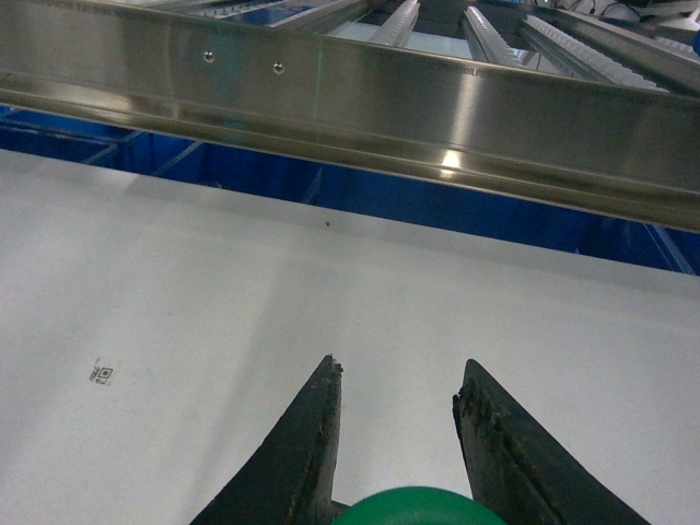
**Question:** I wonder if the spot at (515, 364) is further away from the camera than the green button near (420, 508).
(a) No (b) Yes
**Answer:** b

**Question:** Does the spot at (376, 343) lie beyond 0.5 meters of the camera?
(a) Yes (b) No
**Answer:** b

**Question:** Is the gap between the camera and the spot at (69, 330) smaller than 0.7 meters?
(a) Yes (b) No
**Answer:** a

